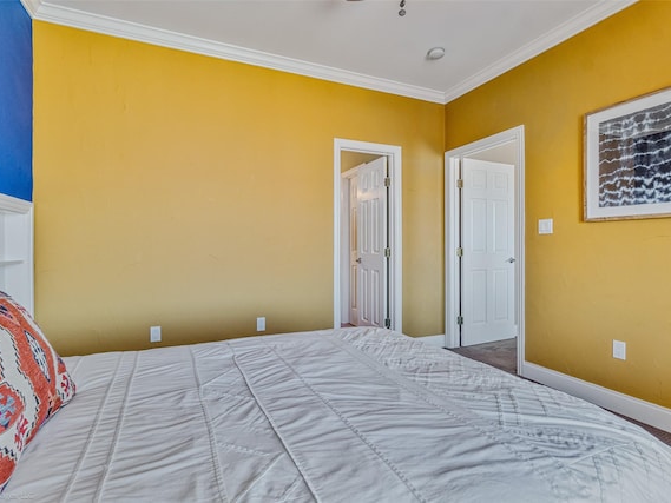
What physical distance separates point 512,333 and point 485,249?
1102 millimetres

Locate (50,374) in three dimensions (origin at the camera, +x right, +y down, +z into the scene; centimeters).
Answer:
(-78, 34, 96)

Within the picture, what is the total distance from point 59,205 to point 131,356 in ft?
5.28

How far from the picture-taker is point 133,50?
261 centimetres

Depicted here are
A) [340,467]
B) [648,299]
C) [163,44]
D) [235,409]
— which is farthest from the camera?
[163,44]

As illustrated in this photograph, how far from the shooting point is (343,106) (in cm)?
332

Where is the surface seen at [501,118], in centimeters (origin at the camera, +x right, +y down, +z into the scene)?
(147, -118, 314)

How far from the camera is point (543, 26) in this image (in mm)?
2597

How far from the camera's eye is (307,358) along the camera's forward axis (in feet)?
4.77

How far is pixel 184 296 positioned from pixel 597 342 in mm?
3013

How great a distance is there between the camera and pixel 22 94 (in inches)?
88.1

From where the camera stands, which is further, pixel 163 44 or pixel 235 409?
pixel 163 44

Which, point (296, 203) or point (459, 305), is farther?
point (459, 305)

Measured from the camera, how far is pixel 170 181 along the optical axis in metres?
2.71

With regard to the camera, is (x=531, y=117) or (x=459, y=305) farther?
(x=459, y=305)

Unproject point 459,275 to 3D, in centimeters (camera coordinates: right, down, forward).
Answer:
(132, 25, 380)

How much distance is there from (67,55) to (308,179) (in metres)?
1.93

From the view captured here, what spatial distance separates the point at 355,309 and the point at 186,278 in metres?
2.42

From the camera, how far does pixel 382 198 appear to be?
375 cm

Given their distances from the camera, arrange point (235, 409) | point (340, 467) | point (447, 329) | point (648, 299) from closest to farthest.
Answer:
point (340, 467), point (235, 409), point (648, 299), point (447, 329)

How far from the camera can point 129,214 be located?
8.55ft

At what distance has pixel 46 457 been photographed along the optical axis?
0.76 metres

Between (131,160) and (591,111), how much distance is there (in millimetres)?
3292
